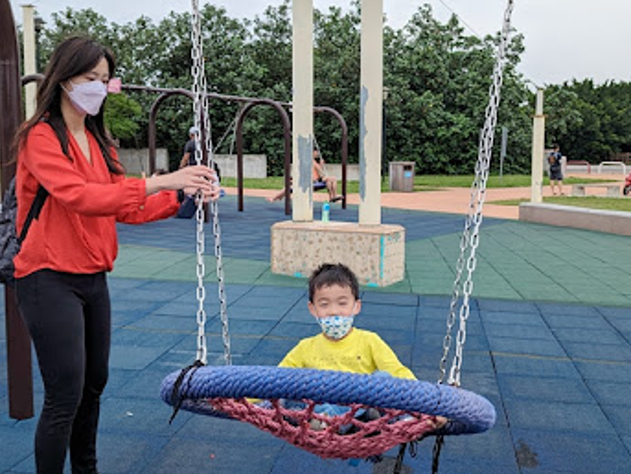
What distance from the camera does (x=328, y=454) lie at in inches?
94.7

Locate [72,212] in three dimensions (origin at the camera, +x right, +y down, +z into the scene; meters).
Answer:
(-0.74, -0.08, 2.42)

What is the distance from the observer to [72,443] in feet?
9.44

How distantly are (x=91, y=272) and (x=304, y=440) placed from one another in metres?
0.86

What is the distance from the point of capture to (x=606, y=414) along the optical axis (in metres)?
3.94

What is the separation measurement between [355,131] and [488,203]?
33.7ft

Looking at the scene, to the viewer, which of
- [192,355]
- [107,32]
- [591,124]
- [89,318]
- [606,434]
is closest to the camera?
[89,318]

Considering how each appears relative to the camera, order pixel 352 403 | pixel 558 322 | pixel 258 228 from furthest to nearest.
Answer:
1. pixel 258 228
2. pixel 558 322
3. pixel 352 403

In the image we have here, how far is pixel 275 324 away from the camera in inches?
225

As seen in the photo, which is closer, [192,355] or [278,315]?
[192,355]

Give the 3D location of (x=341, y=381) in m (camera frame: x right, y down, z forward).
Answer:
(0.07, 0.37, 2.04)

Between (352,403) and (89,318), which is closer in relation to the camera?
(352,403)

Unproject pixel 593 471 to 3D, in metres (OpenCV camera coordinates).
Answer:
(1.14, 0.96, 3.25)

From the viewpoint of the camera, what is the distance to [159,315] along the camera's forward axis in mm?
6004

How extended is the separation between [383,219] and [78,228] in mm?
11394

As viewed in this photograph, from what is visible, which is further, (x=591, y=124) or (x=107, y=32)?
(x=591, y=124)

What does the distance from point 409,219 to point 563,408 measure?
10210 mm

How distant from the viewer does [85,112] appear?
253 cm

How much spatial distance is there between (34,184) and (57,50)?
447mm

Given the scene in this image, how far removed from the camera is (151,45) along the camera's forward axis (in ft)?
96.5

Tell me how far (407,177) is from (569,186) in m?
6.67

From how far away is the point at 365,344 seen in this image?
2.92 metres

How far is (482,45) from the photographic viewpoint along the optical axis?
94.2ft
